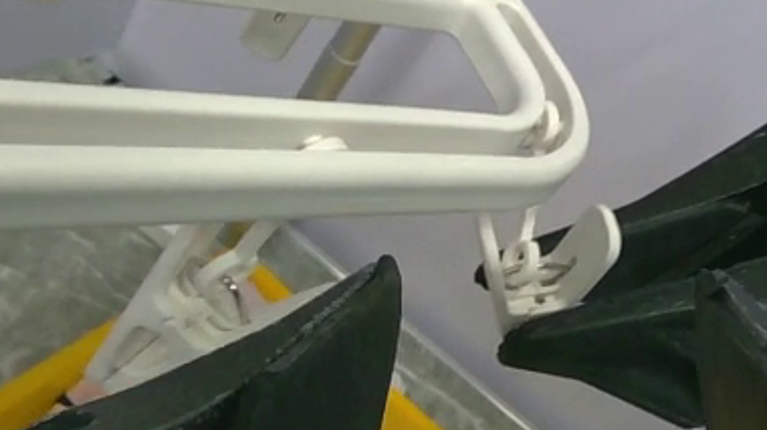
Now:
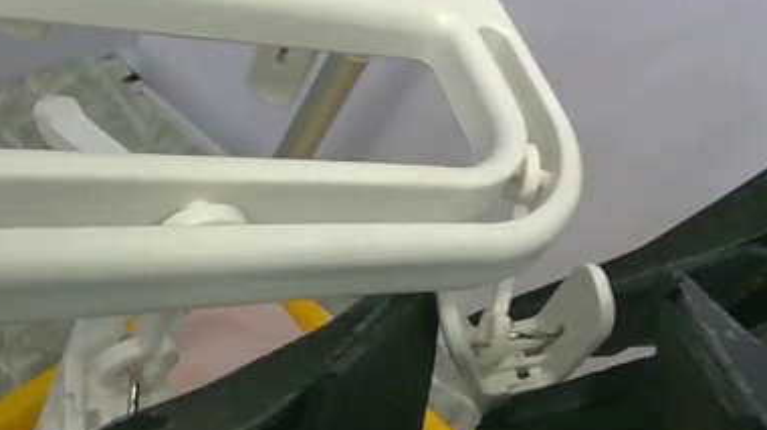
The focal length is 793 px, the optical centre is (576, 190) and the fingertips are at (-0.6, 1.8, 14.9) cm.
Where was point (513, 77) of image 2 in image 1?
[529, 47]
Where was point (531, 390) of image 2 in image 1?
[547, 313]
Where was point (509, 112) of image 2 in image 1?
[529, 74]
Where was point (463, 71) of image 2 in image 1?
[485, 39]
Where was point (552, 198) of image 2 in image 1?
[566, 144]
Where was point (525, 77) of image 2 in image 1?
[539, 48]
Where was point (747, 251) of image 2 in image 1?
[725, 206]
